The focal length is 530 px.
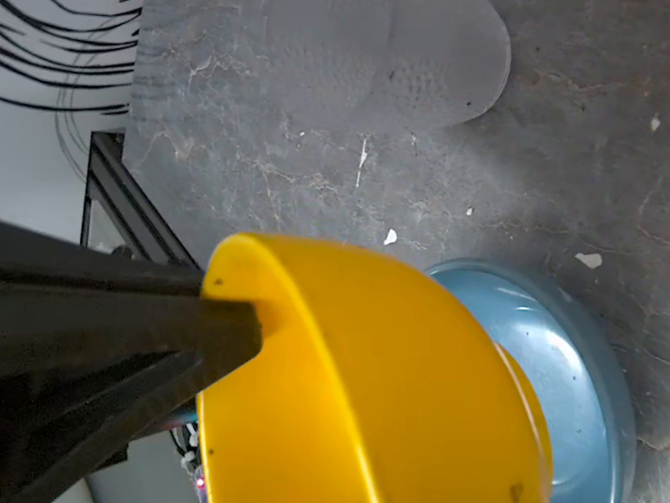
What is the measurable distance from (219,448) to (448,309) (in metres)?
0.097

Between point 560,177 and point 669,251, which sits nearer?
point 669,251

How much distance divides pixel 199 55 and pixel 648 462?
1.328 feet

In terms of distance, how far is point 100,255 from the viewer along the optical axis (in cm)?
14.9

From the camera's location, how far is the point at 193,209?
0.472m

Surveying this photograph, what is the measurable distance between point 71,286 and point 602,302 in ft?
0.548

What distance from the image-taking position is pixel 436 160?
0.839ft

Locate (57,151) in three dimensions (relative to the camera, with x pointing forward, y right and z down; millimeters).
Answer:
(637, -267, -97)

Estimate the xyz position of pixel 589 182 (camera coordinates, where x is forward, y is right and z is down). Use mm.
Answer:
(190, 99, -26)

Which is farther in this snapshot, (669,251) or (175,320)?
(669,251)

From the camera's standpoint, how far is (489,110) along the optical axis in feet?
0.749

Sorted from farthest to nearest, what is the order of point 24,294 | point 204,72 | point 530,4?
point 204,72, point 530,4, point 24,294

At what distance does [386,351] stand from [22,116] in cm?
61.3

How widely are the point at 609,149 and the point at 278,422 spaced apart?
14.5 cm

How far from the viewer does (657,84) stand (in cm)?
16.6

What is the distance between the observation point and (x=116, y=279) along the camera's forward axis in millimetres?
144

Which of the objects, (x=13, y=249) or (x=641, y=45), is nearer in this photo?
(x=13, y=249)

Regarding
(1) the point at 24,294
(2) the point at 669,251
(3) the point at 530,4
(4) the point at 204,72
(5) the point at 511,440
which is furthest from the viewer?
(4) the point at 204,72

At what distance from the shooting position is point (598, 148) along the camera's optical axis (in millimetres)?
186

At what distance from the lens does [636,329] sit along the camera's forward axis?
6.99 inches

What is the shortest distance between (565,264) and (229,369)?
5.15 inches

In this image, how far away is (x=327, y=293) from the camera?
9.1 cm

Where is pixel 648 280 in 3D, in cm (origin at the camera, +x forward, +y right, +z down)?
(17.3, 11.4, 1.0)
